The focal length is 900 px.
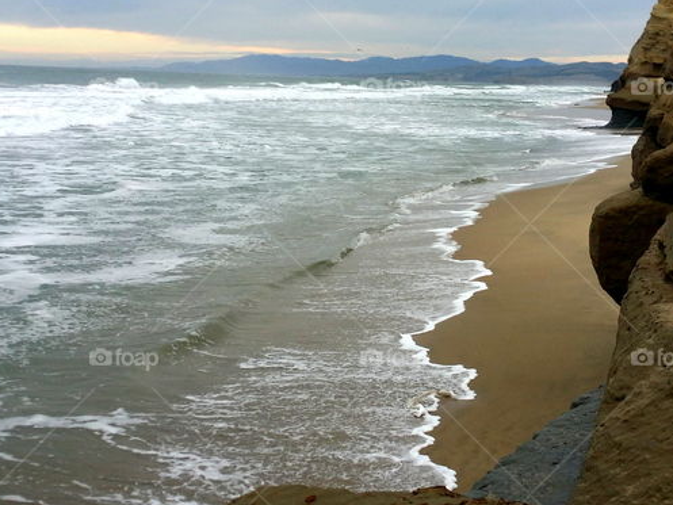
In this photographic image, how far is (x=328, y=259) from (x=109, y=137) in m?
16.0

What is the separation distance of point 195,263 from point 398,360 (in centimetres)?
341

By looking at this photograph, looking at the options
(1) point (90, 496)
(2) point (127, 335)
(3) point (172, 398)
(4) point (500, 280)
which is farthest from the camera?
(4) point (500, 280)

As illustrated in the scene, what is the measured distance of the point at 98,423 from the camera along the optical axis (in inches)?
225

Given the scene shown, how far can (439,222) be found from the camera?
12.6 metres

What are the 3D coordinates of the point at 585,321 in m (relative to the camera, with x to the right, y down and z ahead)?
(2.12, 0.58, 7.66)

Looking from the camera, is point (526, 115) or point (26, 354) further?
point (526, 115)

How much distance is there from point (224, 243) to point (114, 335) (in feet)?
11.3

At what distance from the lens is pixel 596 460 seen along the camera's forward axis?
3.87 metres

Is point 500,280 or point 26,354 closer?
point 26,354

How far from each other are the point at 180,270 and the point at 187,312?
1519 mm

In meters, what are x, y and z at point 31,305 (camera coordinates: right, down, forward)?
(-2.64, 0.45, 7.99)

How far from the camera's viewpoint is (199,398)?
614 centimetres

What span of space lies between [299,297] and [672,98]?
3.80 m

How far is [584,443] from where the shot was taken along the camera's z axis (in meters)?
4.79

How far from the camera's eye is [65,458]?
5.28 m

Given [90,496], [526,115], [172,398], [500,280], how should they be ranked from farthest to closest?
[526,115]
[500,280]
[172,398]
[90,496]

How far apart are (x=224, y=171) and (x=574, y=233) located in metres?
7.95

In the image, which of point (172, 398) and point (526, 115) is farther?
point (526, 115)

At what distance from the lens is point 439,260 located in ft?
33.7

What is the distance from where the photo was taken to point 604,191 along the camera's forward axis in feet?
48.4

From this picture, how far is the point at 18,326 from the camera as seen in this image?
7.44 m

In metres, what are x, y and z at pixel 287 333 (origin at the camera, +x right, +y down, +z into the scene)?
(-0.40, 0.66, 7.50)
